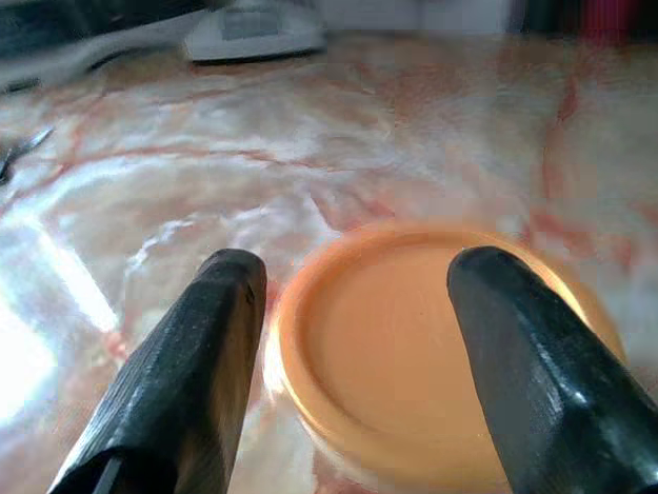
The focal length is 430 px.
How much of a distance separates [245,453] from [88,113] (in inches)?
20.04

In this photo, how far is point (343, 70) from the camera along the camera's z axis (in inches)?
23.60

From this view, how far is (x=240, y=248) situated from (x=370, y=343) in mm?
158

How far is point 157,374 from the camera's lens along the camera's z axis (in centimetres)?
6.1

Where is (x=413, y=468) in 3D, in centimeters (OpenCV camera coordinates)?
(2.2, 5.8, 10.9)

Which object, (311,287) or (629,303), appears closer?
(311,287)

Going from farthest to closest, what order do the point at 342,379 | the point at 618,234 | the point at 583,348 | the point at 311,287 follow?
the point at 618,234 → the point at 311,287 → the point at 342,379 → the point at 583,348

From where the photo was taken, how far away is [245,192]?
1.138ft

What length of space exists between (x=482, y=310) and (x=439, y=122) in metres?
0.388

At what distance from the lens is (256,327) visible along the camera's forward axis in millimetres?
95

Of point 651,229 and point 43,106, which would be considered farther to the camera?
point 43,106

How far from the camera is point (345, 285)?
0.574 ft

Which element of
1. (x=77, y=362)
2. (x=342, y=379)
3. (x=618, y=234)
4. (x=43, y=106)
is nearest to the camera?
(x=342, y=379)

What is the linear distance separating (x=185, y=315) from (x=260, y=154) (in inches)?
13.72

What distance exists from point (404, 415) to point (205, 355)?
0.270ft

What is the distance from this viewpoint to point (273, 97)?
526mm

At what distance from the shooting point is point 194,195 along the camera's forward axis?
34.8 centimetres

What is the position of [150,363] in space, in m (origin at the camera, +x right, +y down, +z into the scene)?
(-0.026, 0.017, 0.062)

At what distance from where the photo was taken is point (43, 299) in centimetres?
25.8

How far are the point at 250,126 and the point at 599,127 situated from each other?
0.351m

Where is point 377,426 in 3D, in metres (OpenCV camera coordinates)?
(0.014, 0.053, 0.124)

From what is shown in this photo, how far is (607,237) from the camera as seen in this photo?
0.271 metres

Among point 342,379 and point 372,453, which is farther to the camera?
point 342,379
